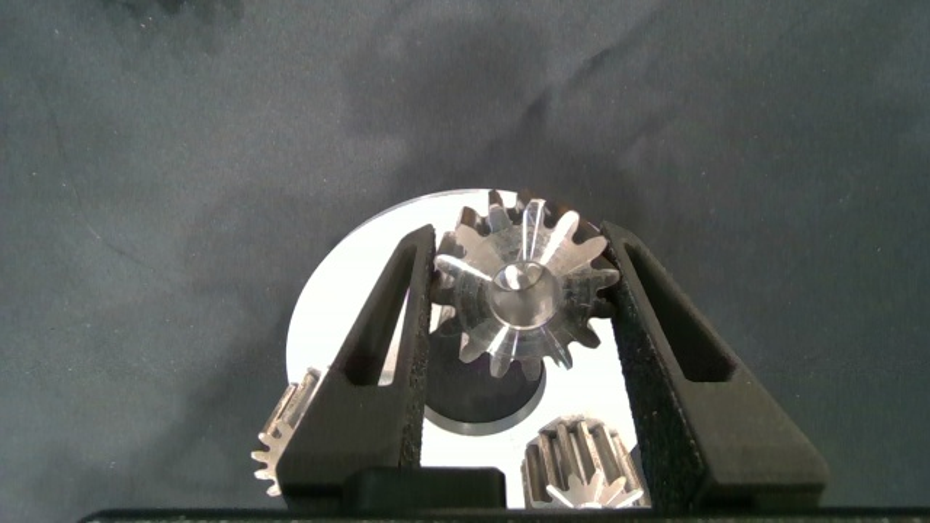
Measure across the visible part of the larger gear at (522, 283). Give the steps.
Actual span ≈ 4.1 cm
Edge pixels: (494, 376), (546, 206)
Span in the image = √((546 - 494)² + (376 - 206)²) = 178 px
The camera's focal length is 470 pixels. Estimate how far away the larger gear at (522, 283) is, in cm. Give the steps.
Distance = focal length · actual span / span in the image = 470 · 4.1 / 178 = 10.8 cm
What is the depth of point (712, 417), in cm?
7.1
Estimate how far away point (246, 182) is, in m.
0.152
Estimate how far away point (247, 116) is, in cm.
14.5
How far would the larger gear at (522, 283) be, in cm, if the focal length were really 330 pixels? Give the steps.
Distance = focal length · actual span / span in the image = 330 · 4.1 / 178 = 7.6 cm
